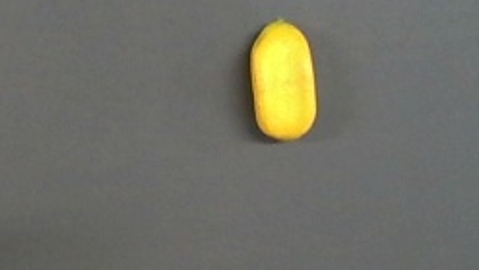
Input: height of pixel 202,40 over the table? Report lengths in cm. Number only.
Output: 0.0
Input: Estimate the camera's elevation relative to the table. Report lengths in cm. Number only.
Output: 57.8
